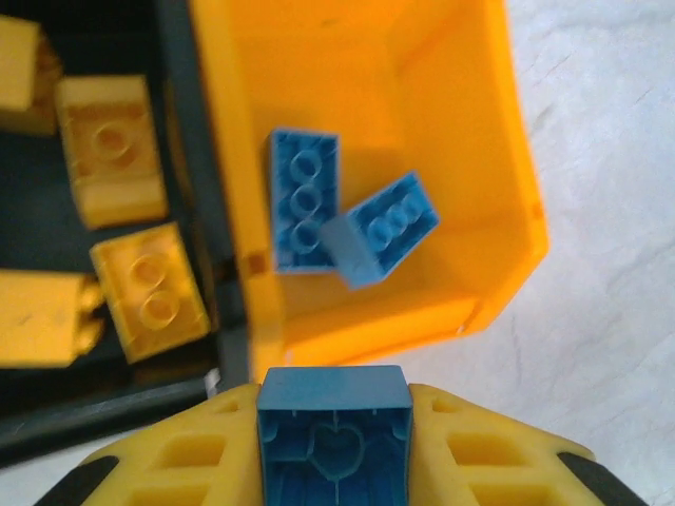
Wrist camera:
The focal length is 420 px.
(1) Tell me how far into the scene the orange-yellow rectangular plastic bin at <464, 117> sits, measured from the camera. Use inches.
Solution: Somewhere near 7.2in.
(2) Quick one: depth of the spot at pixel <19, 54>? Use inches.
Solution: Roughly 5.8in.
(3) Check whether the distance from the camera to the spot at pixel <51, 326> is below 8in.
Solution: Yes
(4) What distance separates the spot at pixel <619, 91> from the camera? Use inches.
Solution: Looks like 11.4in.
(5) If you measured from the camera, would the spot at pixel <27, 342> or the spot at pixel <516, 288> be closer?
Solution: The nearer one is the spot at pixel <27, 342>.
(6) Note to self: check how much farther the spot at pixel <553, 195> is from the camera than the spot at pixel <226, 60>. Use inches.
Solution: Roughly 5.6in.
